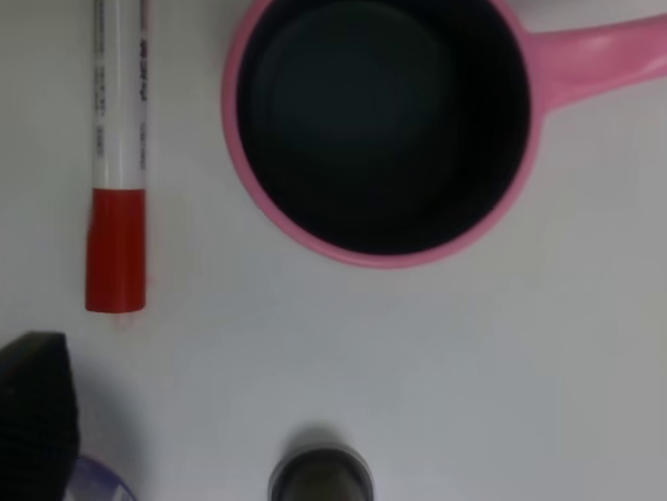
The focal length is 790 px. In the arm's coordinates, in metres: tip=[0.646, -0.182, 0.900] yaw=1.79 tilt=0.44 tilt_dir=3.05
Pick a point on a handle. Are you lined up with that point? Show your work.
Handle: at (654, 38)
Where the gripper would land: (302, 290)
Offset right in the picture ≈ 0.087 m
Offset up in the picture ≈ 0.072 m
Picture right, in the arm's axes = (cos(yaw), sin(yaw)) = (cos(1.79), sin(1.79)) = (-0.217, 0.976)
Picture up, in the arm's axes = (-sin(yaw), cos(yaw)) = (-0.976, -0.217)
Move = offset right * picture right + offset up * picture up = 0.087 * (-0.217, 0.976) + 0.072 * (-0.976, -0.217) = (-0.089, 0.069) m
Goal = tip + move = (0.646, -0.182) + (-0.089, 0.069) = (0.557, -0.113) m
Distance to move = sqrt((-0.089)^2 + 0.069^2) = 0.113 m
Lined up (within 0.02 m)? 0.113 >= 0.02, so no
